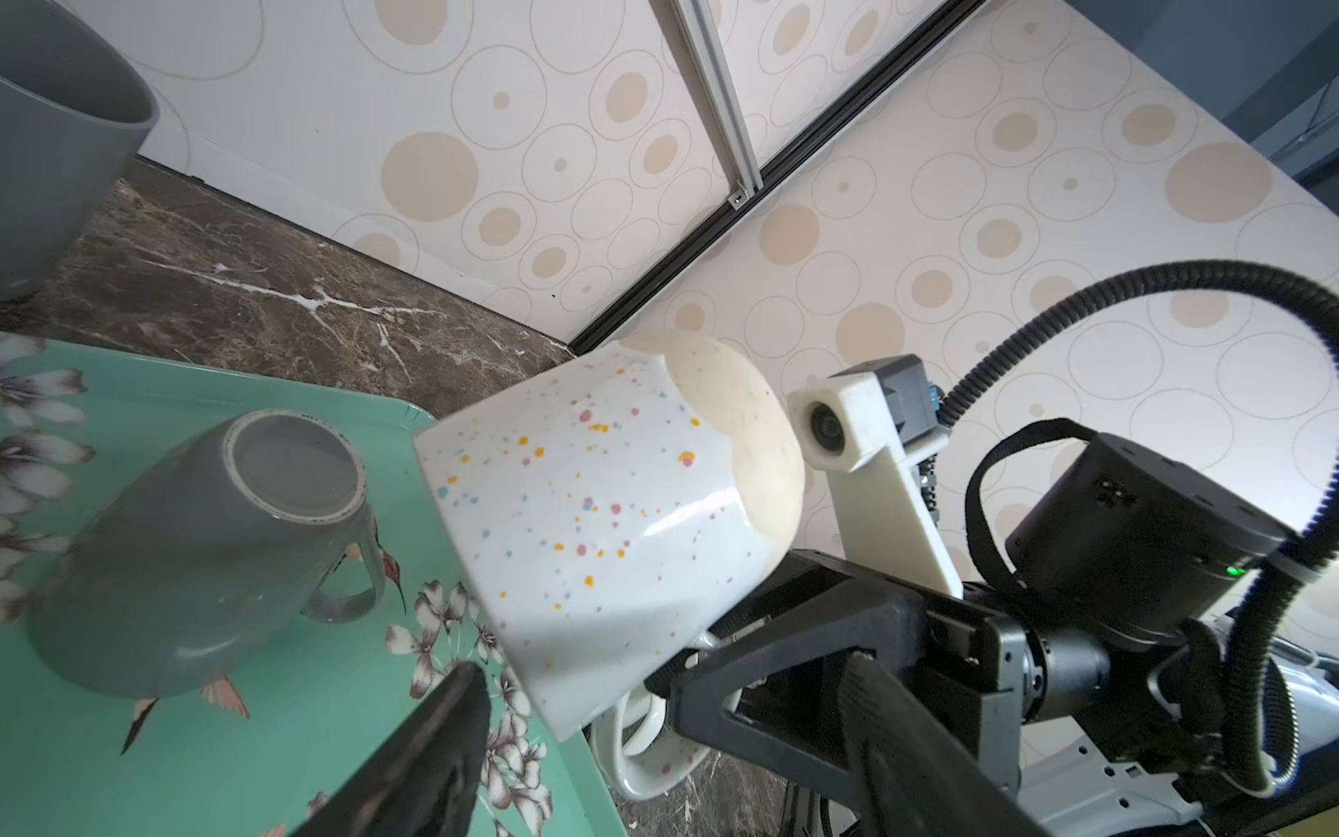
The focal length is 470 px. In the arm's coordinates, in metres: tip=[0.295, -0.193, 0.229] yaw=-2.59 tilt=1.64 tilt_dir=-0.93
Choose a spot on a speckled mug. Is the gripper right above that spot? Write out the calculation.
Speckled mug: pixel (616, 483)
Going straight down, the gripper lands: below the image
Gap right in the image: about -0.030 m
Gap up in the image: about 0.026 m
Image right, in the arm's axes = (cos(yaw), sin(yaw)) = (cos(-2.59), sin(-2.59)) = (-0.852, -0.524)
Image up, in the arm's axes = (-sin(yaw), cos(yaw)) = (0.524, -0.852)
Move = gap right * image right + gap up * image up = -0.030 * (-0.852, -0.524) + 0.026 * (0.524, -0.852) = (0.039, -0.006) m
New position = tip + move = (0.295, -0.193) + (0.039, -0.006) = (0.334, -0.199) m
Length of the move = sqrt(0.039^2 + (-0.006)^2) = 0.039 m
Lined up (within 0.02 m)? 0.039 >= 0.02, so no
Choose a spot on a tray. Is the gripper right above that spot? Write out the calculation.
Tray: pixel (225, 774)
Going straight down, the gripper lands: below the image
Gap right in the image: about -0.026 m
Gap up in the image: about 0.062 m
Image right, in the arm's axes = (cos(yaw), sin(yaw)) = (cos(-2.59), sin(-2.59)) = (-0.852, -0.524)
Image up, in the arm's axes = (-sin(yaw), cos(yaw)) = (0.524, -0.852)
Move = gap right * image right + gap up * image up = -0.026 * (-0.852, -0.524) + 0.062 * (0.524, -0.852) = (0.055, -0.039) m
New position = tip + move = (0.295, -0.193) + (0.055, -0.039) = (0.350, -0.232) m
Length of the move = sqrt(0.055^2 + (-0.039)^2) = 0.067 m
Lined up (within 0.02 m)? 0.067 >= 0.02, so no
